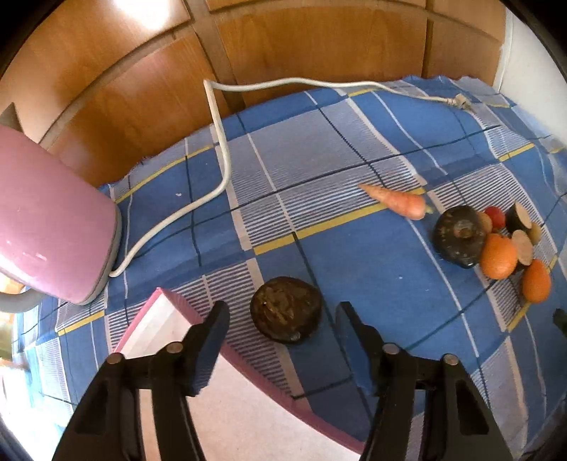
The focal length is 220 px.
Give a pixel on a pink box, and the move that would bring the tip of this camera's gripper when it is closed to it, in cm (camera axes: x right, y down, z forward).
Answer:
(177, 300), offset (-7.2, 0.2, 0.4)

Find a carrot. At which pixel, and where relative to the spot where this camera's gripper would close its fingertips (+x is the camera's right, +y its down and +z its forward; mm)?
(396,202), offset (91, -70, 22)

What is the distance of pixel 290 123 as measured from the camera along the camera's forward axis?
0.732 feet

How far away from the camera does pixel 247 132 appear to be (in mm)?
229

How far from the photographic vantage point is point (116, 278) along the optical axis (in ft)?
0.591

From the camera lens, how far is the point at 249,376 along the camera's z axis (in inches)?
4.05

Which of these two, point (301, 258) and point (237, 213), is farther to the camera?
point (237, 213)

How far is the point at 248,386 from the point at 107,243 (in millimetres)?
198

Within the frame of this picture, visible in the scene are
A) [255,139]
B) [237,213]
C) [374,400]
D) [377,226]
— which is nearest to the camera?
[374,400]

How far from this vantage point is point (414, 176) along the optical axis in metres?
0.172

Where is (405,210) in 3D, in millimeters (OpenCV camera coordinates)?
(97, -29, 150)

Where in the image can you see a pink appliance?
(53,227)

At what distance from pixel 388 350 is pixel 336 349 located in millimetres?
64

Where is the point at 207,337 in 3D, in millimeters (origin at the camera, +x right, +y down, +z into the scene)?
(-30, 37, 80)

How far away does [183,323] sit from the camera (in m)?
0.138

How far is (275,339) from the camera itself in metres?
0.121

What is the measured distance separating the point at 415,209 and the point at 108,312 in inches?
11.90

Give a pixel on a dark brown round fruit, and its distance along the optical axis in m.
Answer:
(286, 309), 0.123 m

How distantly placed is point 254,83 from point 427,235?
282 mm

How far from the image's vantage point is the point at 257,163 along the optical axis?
20.4cm

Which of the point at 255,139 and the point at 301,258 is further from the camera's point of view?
the point at 255,139

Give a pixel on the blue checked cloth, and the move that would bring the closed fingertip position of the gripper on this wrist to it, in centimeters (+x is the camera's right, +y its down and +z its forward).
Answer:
(319,170), offset (3.4, -10.5, 5.8)
